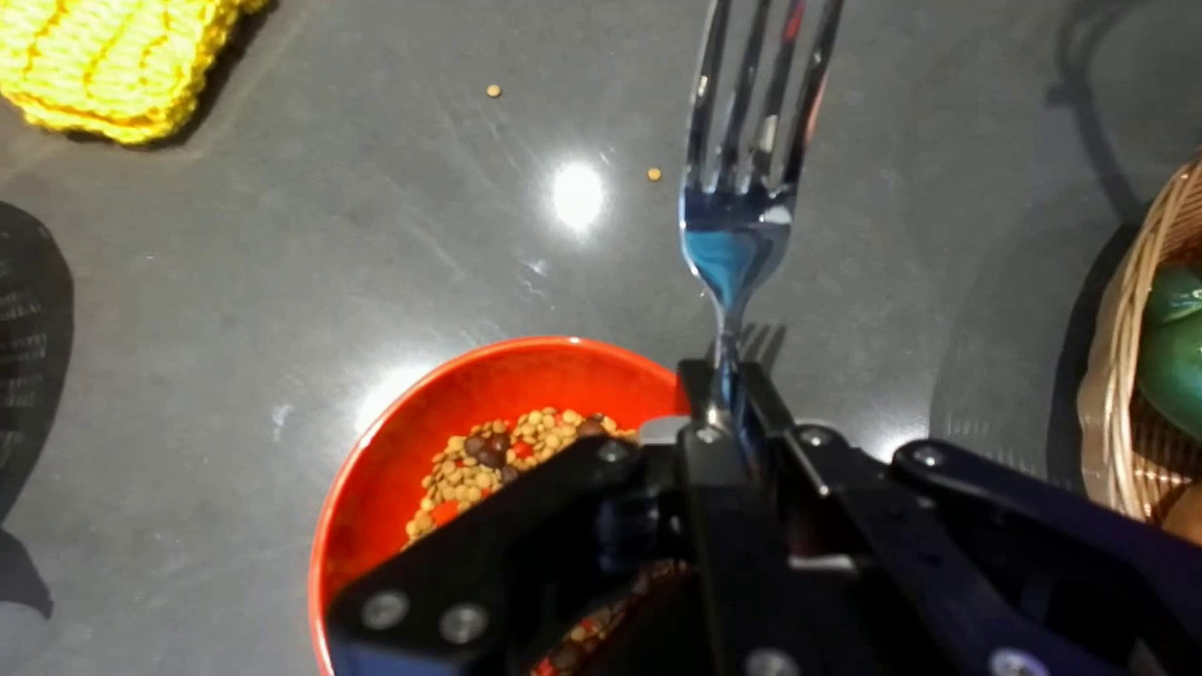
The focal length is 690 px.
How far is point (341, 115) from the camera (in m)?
0.294
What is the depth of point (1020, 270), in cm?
29.9
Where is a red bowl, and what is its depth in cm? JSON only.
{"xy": [523, 374], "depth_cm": 23.3}
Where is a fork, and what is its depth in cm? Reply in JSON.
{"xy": [736, 205], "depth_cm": 14.9}
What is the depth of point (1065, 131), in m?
0.317
